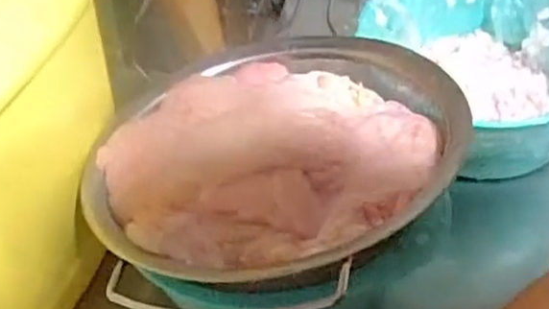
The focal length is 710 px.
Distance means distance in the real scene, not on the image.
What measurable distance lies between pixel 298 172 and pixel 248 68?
0.139 meters

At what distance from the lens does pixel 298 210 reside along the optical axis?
405 mm

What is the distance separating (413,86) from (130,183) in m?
0.207

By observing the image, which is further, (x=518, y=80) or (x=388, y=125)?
(x=518, y=80)

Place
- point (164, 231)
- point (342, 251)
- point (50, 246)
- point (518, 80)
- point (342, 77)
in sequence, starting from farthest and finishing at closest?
point (518, 80)
point (342, 77)
point (50, 246)
point (164, 231)
point (342, 251)

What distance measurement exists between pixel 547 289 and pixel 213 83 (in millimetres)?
277

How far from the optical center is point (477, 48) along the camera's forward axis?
0.672m

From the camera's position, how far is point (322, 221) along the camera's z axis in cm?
40.0

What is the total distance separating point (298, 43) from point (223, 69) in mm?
61

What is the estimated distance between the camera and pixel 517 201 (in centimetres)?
61.5

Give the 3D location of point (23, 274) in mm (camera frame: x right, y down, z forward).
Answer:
(-157, 75, 448)

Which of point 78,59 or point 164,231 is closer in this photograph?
point 164,231

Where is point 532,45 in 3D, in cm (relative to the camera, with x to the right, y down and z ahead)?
(22.8, -9.7, 62.8)

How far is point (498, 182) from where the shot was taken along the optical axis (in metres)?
0.596

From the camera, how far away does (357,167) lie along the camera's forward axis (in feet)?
1.398

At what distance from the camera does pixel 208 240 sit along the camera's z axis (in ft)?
1.307

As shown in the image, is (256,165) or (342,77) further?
(342,77)

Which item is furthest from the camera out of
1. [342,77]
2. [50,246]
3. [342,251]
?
[342,77]

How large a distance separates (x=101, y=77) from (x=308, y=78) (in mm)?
147

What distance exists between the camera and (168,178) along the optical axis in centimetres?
43.4

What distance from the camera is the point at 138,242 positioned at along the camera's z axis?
0.406m

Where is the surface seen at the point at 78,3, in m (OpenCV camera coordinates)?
(-0.128, -0.099, 0.460)

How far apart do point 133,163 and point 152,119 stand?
0.167ft
